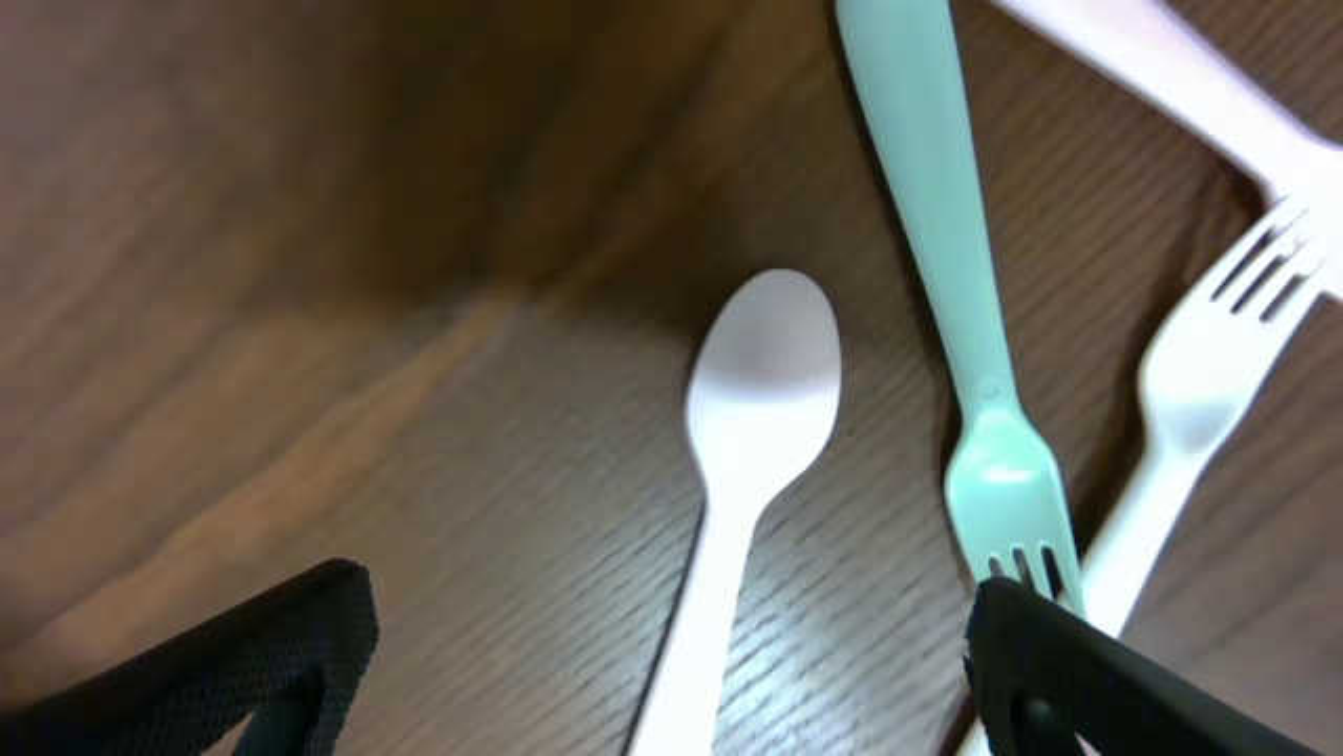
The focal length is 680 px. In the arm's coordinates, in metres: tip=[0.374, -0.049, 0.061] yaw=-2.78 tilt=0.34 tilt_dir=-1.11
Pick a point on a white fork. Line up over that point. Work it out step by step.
White fork: at (1228, 328)
Spot straight below the gripper: (676, 492)
Gap right in the picture ≈ 0.125 m
Gap up in the picture ≈ 0.040 m
Picture right, in the arm's axes = (cos(yaw), sin(yaw)) = (cos(-2.78), sin(-2.78)) = (-0.935, -0.354)
Picture up, in the arm's axes = (-sin(yaw), cos(yaw)) = (0.354, -0.935)
Move = gap right × picture right + gap up × picture up = 0.125 × (-0.935, -0.354) + 0.040 × (0.354, -0.935) = (-0.103, -0.082) m
New position = tip + move = (0.374, -0.049) + (-0.103, -0.082) = (0.271, -0.131) m
Distance to move = √((-0.103)² + (-0.082)²) = 0.132 m
Lined up to begin with (within 0.02 m)? 0.132 ≥ 0.02, so no
